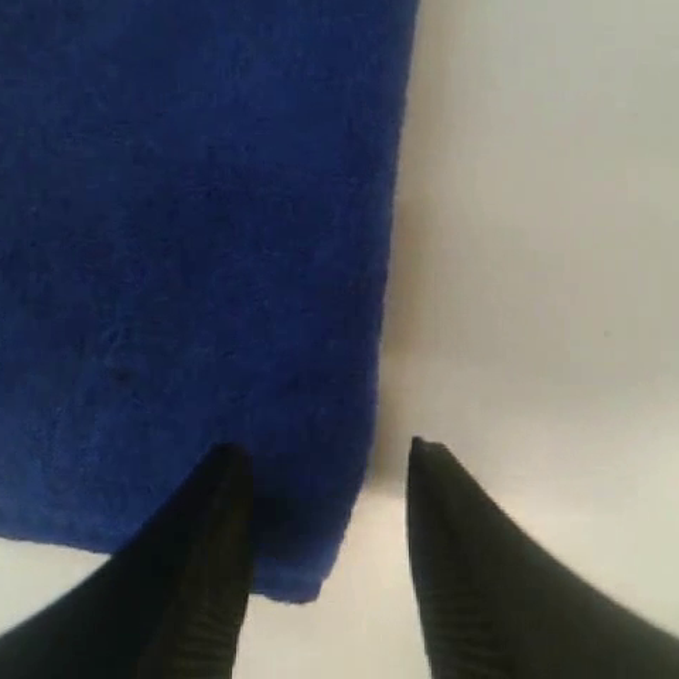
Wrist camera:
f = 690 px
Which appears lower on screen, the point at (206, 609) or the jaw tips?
the point at (206, 609)

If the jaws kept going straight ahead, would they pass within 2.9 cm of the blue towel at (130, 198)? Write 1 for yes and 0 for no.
0

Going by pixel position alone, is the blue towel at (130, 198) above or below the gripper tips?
above

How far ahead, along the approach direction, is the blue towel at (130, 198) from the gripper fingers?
17 mm

